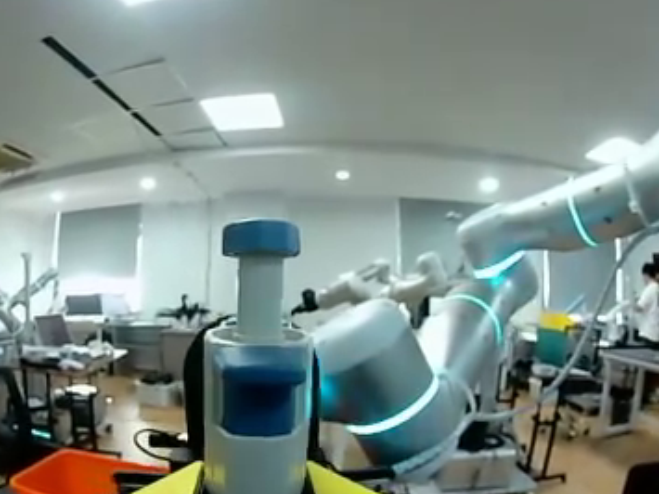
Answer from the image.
1. Report the point-to-point distance between the pipette at (255, 467) and point (398, 205).
~18.2 feet.
2. What's the camera depth reading for point (212, 0)?
~5.7 feet.
3. What's the camera depth reading for point (342, 25)?
~6.8 feet.
4. Point (398, 205): more than 40 feet from the lens or not?
No.
5. Tell me: point (166, 151) or the pipette at (255, 467), which is nearer the camera?
The pipette at (255, 467).
6. Tell me how much more distant point (368, 155) is than point (305, 38).
~5.8 feet.
7. How far off is point (448, 377) from whoever took this picture?
~1.2 feet.
8. What distance separates point (368, 155) from point (212, 0)?
~8.0 feet.
